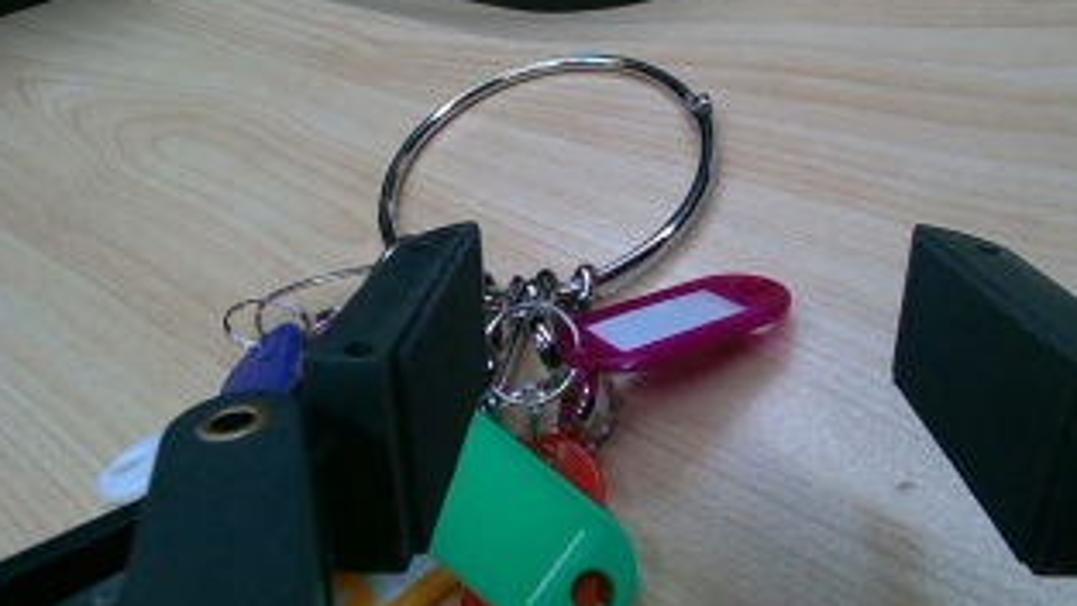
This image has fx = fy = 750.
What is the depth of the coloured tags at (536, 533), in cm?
10.9
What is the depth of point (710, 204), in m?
0.17
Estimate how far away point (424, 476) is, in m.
0.07
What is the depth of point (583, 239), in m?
0.17
